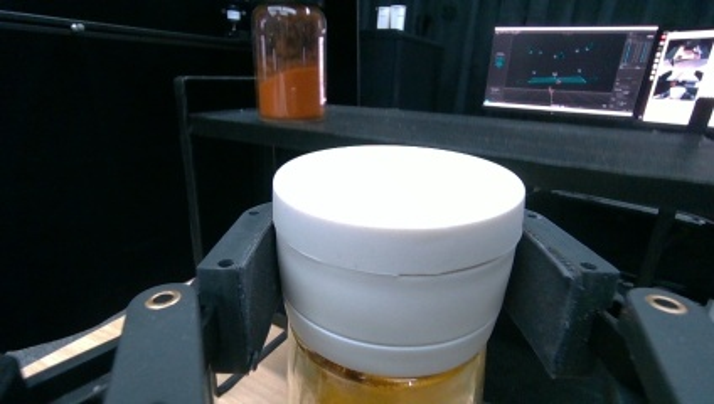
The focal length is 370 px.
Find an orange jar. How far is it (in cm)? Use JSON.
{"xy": [288, 21], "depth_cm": 26.1}
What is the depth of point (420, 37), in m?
1.77
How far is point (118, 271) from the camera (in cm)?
112.9
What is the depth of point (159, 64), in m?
1.11
